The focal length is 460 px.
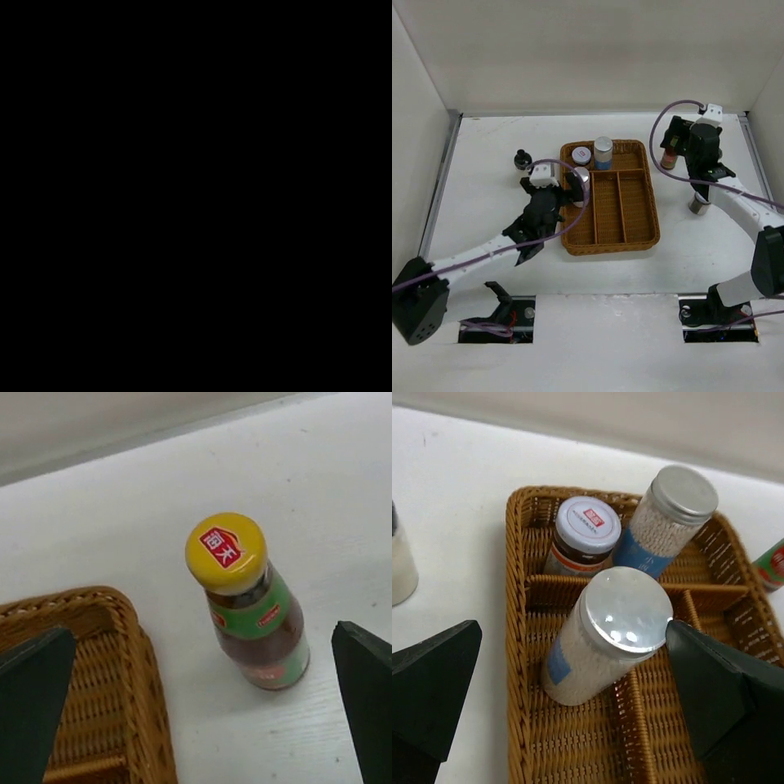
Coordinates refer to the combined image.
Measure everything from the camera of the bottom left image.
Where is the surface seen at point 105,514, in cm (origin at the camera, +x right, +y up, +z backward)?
(-8.8, 7.1, -44.6)

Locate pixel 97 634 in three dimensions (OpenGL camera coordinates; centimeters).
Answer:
(-8.1, -3.8, -38.1)

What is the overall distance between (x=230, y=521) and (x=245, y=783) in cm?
21.5

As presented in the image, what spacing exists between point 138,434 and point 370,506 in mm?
252

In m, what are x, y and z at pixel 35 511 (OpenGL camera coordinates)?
(-0.165, 0.079, -0.473)

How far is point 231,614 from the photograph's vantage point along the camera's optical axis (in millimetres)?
208

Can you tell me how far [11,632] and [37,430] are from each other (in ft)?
0.755

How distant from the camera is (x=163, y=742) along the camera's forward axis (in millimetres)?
321

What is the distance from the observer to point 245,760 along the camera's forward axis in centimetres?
32.6

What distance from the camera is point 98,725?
0.356 meters

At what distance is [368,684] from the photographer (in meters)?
0.113

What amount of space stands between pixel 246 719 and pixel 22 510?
0.315 metres

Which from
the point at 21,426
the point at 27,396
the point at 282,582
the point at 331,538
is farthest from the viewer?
the point at 21,426

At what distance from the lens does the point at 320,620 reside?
0.350 metres

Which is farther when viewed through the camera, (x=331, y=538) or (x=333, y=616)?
(x=331, y=538)

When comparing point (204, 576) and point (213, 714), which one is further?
point (213, 714)

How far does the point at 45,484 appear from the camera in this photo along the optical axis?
0.484 m

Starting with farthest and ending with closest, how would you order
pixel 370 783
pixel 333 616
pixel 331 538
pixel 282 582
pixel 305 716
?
pixel 331 538
pixel 333 616
pixel 305 716
pixel 282 582
pixel 370 783

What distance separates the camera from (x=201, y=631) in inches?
14.68

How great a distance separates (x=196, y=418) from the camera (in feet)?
1.540

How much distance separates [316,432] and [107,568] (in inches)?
9.15

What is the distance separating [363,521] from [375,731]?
11.61 inches

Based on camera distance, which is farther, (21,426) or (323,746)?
(21,426)
